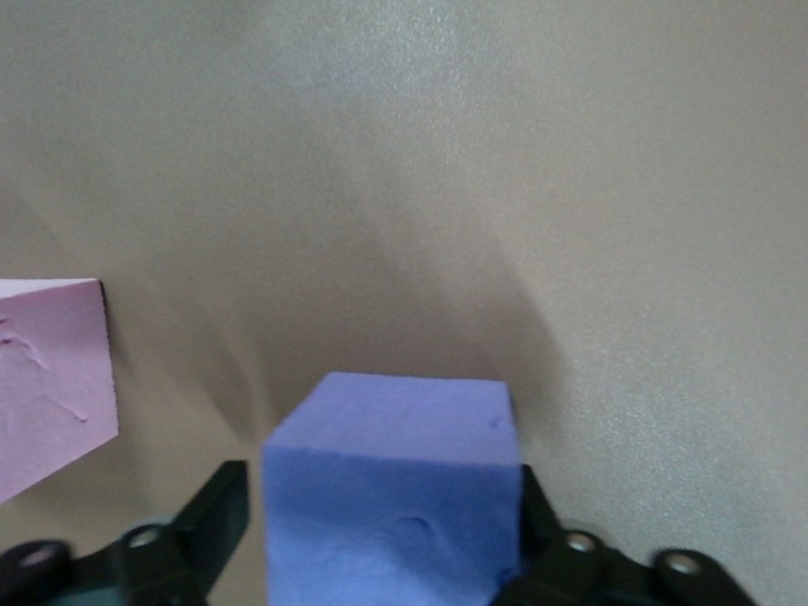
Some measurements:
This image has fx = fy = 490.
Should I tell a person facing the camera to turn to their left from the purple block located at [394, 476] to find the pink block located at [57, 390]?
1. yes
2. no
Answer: 2.
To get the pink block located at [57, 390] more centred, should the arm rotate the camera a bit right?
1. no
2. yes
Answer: 1.
